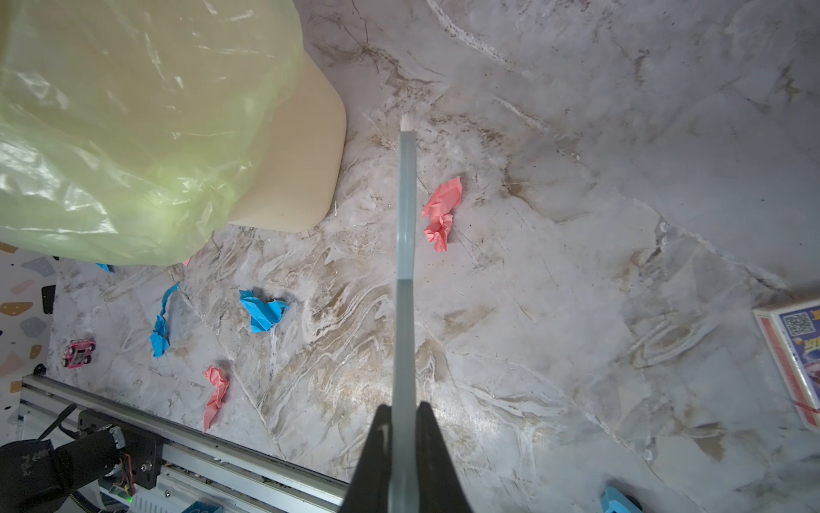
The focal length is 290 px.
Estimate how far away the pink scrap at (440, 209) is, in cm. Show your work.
Physical span ≈ 6.6 cm
Edge pixels: (431, 242), (449, 180)
Span in pixels = √((449 − 431)² + (242 − 180)²) = 65 px
Depth = focal length × physical span / span in pixels = 290 × 6.6 / 65 = 29.4 cm
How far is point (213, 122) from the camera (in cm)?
16.8
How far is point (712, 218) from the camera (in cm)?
24.9
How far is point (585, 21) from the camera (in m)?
0.291
